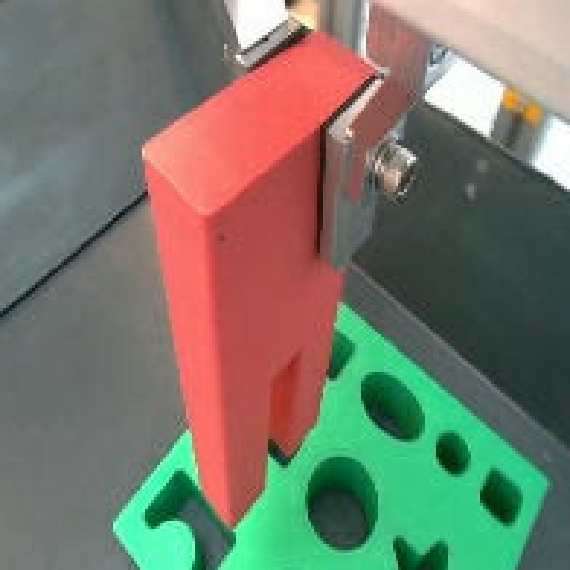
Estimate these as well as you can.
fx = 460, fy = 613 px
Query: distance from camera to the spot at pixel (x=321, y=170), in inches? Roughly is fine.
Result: 5
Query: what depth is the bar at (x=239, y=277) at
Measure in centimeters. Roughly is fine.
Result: 12
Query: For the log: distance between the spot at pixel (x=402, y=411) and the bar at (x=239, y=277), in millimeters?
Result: 306
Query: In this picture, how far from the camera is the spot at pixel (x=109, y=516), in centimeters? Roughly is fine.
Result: 37
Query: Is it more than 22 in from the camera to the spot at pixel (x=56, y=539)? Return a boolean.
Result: False
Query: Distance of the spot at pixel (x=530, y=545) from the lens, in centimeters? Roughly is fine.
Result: 36
